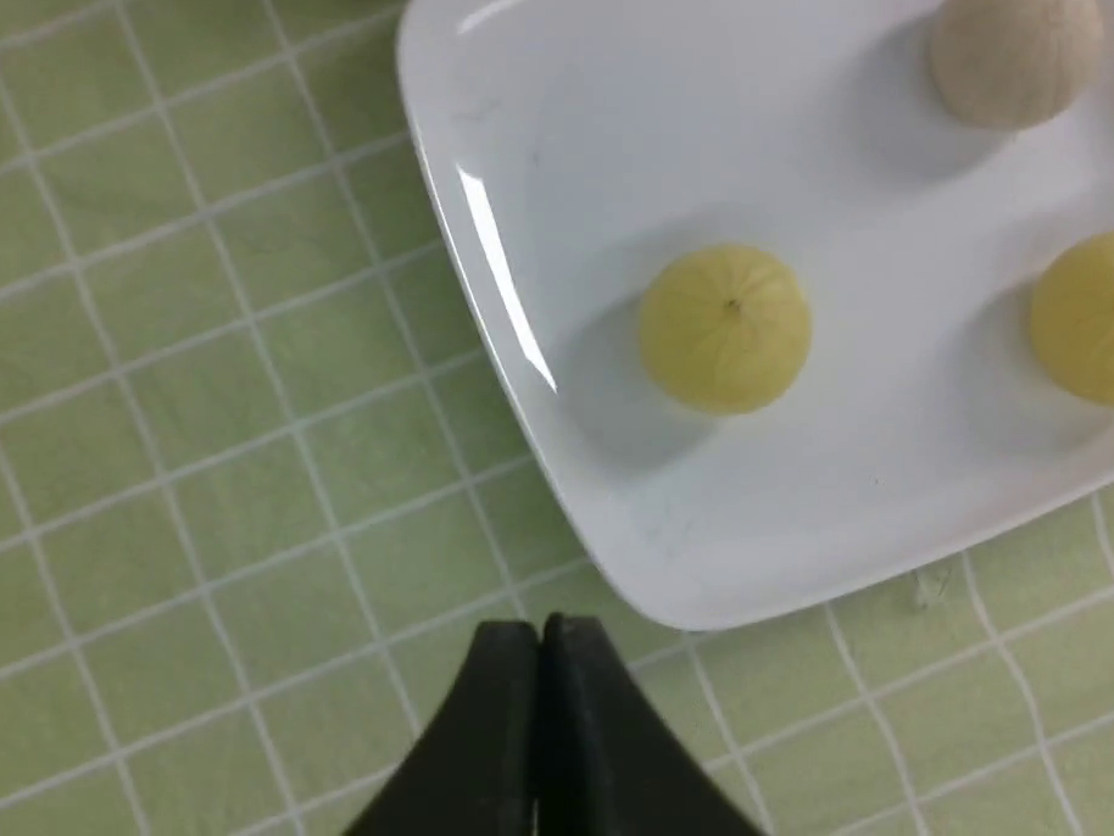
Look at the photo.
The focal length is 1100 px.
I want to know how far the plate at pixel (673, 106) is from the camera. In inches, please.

16.5 in

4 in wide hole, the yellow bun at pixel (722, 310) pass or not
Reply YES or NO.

YES

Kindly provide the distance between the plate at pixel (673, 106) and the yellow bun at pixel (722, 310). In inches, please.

4.4 in

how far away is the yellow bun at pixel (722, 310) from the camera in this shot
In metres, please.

0.347 m

